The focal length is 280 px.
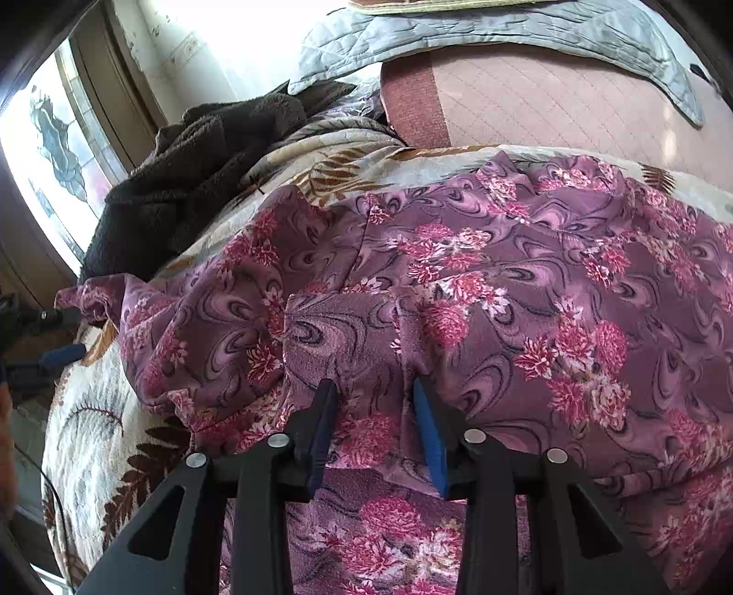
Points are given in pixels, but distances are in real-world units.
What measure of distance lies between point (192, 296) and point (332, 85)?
54.7 cm

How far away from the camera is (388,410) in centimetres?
10.5

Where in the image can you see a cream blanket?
(87, 439)

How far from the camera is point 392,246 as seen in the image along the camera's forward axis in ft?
0.596

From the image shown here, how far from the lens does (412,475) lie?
0.286 ft

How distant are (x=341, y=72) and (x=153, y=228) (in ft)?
1.085

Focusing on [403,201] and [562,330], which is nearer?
[562,330]

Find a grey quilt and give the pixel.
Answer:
(504,36)

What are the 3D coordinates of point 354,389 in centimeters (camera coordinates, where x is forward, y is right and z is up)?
(11.1, -0.7, -3.1)

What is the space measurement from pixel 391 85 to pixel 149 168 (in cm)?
38.3

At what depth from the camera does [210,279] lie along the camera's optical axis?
15.0 centimetres

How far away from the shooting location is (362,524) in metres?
0.081

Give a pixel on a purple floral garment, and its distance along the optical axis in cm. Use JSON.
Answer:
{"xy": [526, 293], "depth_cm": 12.6}

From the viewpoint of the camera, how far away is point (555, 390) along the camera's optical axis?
9.2cm

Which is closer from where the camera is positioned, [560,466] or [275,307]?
[560,466]

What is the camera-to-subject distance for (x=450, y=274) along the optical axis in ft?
0.491

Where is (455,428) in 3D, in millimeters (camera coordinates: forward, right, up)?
(80, 26, -36)

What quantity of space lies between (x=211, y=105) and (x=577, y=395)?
612 mm

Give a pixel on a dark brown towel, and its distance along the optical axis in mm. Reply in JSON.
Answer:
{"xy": [183, 182], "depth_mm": 315}

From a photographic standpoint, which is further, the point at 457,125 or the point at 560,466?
the point at 457,125

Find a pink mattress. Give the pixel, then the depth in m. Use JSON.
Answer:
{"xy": [541, 105], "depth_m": 0.249}

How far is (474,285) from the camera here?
140 mm
